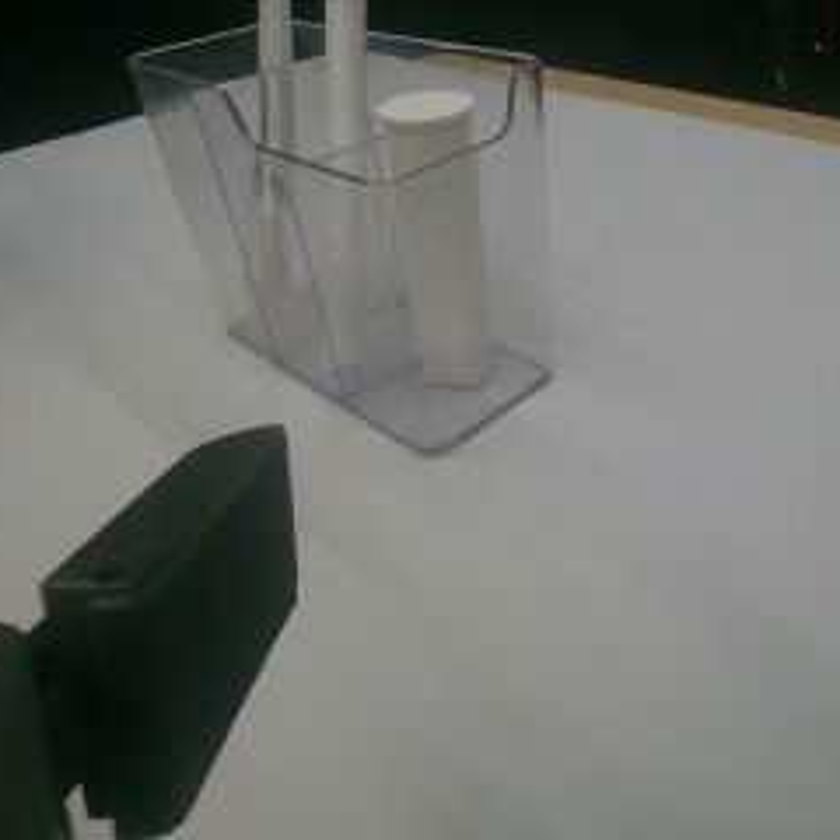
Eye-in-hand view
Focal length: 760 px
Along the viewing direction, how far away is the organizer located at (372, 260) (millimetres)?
196 mm
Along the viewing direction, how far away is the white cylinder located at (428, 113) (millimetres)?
203 mm
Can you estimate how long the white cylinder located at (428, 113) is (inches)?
3.2 in
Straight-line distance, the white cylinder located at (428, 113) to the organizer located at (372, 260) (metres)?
0.044 m
